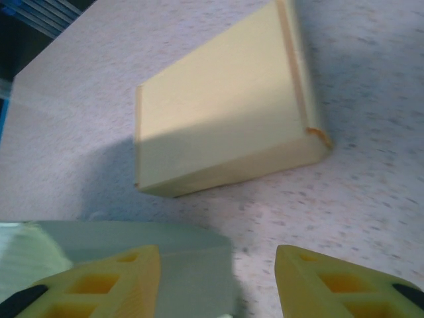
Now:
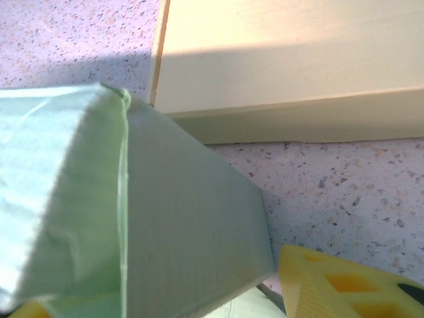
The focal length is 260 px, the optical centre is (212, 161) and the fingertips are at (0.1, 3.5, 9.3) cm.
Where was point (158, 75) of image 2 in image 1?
[139, 161]
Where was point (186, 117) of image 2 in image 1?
[157, 186]
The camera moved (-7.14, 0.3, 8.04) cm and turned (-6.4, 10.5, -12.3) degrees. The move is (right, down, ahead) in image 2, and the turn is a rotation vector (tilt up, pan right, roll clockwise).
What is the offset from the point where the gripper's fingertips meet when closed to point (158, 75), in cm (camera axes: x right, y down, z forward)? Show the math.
Same point in image 1: (139, 161)
Lens distortion: small
With the camera's turn undone = (139, 161) rotated by (6.4, -10.5, 12.3) degrees = (89, 109)
Parallax in x = 89 - 158 = -69 px
Pixels from centre = 89 - 212 = -123 px
Depth = (focal length * move right - pixels from centre * move ahead) / parallax = (260 * (-7.14) - (-123) * 8.04) / (-69) = (-1856.4 - (-988.92)) / (-69) = -867.48 / (-69) = 12.6 cm
Right of the camera = (x - centre x) * depth / focal length = (158 - 212) * 12.6 / 260 = -2.6 cm
Down from the camera = (y - centre y) * depth / focal length = (75 - 161) * 12.6 / 260 = -4.2 cm
From the fingertips = (right, down, depth) - fingertips = (-2.6, -4.2, 12.6) - (0.1, 3.5, 9.3) = (-2.7, -7.7, 3.3) cm
Between the fingers? no
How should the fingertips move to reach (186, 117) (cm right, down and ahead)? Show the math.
Same point in image 1: (157, 186)
Lens distortion: small
With the camera's turn undone = (157, 186) rotated by (6.4, -10.5, 12.3) degrees = (104, 139)
Parallax in x = 104 - 186 = -82 px
Pixels from centre = 104 - 212 = -108 px
Depth = (focal length * move right - pixels from centre * move ahead) / parallax = (260 * (-7.14) - (-108) * 8.04) / (-82) = (-1856.4 - (-868.32)) / (-82) = -988.08 / (-82) = 12.0 cm
Right of the camera = (x - centre x) * depth / focal length = (186 - 212) * 12.0 / 260 = -1.2 cm
Down from the camera = (y - centre y) * depth / focal length = (117 - 161) * 12.0 / 260 = -2.0 cm
From the fingertips = (right, down, depth) - fingertips = (-1.2, -2.0, 12.0) - (0.1, 3.5, 9.3) = (-1.3, -5.5, 2.7) cm
Between the fingers? no
